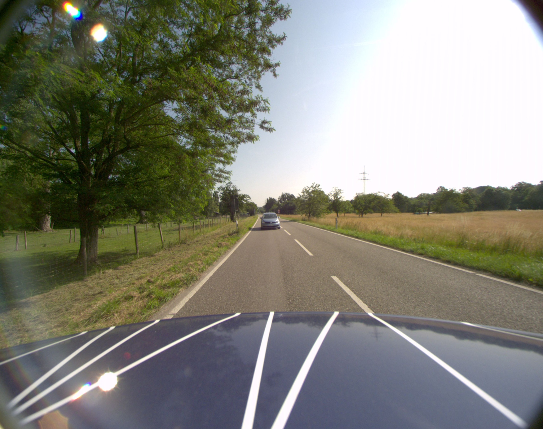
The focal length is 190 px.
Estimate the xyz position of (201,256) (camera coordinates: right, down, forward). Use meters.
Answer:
(-2.69, 1.52, 7.21)

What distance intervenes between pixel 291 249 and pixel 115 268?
720 cm

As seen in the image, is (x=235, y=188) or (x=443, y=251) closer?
(x=443, y=251)

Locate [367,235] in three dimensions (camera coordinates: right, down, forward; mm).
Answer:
(5247, 1016, 10477)

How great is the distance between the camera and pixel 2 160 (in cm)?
708

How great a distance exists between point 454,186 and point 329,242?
98705 millimetres

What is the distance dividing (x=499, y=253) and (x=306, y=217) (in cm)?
2547

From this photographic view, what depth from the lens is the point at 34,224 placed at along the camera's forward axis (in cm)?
941

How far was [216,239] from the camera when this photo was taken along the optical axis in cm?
1378

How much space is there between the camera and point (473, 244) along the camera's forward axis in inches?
252

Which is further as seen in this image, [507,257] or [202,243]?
[202,243]

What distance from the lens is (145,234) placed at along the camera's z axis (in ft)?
87.3

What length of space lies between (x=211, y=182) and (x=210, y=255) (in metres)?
3.66

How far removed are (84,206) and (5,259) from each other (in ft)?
35.1

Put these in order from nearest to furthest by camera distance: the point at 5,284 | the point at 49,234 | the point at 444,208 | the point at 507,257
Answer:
1. the point at 507,257
2. the point at 5,284
3. the point at 49,234
4. the point at 444,208

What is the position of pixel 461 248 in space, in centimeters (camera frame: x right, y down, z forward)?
(665, 111, 670)

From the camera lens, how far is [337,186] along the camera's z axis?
46916 millimetres

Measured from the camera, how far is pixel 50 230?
37070 mm

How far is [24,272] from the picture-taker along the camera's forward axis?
30.8 ft

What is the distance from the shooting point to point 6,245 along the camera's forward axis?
20.9m

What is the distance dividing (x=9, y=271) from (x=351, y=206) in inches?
2488

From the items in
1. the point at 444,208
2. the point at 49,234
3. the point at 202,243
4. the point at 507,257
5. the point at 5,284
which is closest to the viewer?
the point at 507,257

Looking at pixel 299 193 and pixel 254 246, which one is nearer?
pixel 254 246
